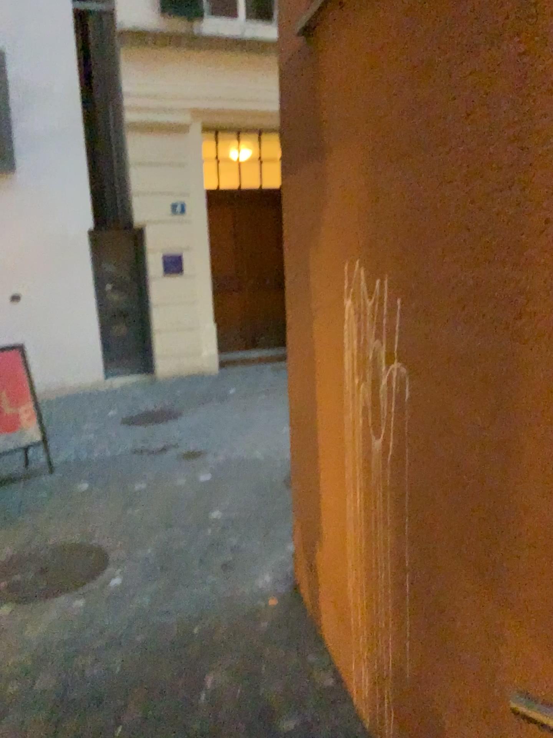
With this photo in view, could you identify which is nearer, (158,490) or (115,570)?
(115,570)

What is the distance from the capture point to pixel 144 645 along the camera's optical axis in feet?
8.95

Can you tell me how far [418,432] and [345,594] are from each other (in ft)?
3.29

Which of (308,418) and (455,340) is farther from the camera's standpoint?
(308,418)

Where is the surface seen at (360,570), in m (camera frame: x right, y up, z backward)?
(0.29, -0.72, -2.11)

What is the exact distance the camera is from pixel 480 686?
1362mm

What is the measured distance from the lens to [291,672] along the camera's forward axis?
8.27 feet

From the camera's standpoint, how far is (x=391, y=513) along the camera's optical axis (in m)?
1.78

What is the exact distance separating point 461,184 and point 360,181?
59 cm

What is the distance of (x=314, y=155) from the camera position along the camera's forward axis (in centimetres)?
226

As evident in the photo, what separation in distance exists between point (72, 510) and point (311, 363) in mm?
2700

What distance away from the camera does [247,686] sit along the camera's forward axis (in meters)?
2.45

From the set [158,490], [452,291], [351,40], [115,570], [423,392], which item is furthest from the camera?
[158,490]

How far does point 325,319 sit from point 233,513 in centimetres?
224

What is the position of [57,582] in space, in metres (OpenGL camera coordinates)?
(-1.19, -1.21, -3.35)

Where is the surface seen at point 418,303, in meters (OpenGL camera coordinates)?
(0.35, 0.14, -1.52)

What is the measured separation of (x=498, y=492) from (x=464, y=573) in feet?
0.89

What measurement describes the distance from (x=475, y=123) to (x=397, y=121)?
375 millimetres

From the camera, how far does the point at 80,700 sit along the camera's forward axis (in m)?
2.42

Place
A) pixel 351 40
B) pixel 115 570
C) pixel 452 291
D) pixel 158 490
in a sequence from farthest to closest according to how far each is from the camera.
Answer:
pixel 158 490
pixel 115 570
pixel 351 40
pixel 452 291

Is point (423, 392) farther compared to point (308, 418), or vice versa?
point (308, 418)

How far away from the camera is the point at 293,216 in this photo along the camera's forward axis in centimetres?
252

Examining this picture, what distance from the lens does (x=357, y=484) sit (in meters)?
2.05
